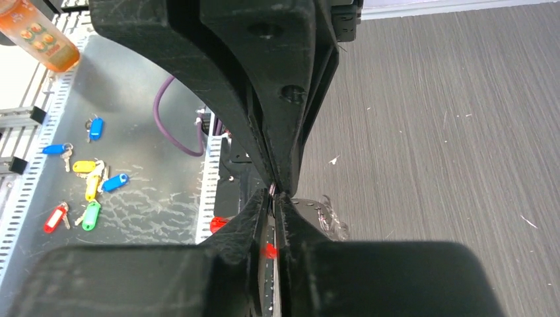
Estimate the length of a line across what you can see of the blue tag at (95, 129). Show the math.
Real size ≈ 4.7 cm
Opposite edges: (94, 140), (98, 117)
Size in the image = √((98 − 94)² + (140 − 117)²) = 23 px
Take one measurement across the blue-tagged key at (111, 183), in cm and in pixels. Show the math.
Real size ≈ 4.9 cm
Opposite edges: (102, 189), (127, 176)
Size in the image = √((127 − 102)² + (189 − 176)²) = 28 px
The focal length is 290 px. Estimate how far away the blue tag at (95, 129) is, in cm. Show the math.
Depth = focal length × real size / size in the image = 290 × 4.7 / 23 = 59.3 cm
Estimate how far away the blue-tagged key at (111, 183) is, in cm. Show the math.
Depth = focal length × real size / size in the image = 290 × 4.9 / 28 = 50.8 cm
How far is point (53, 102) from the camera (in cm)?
62.0
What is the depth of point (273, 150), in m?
0.124
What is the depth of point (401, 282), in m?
0.032
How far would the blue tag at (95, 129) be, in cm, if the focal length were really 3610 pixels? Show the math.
Depth = focal length × real size / size in the image = 3610 × 4.7 / 23 = 737.7 cm
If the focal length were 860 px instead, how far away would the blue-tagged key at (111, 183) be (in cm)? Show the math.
Depth = focal length × real size / size in the image = 860 × 4.9 / 28 = 150.5 cm
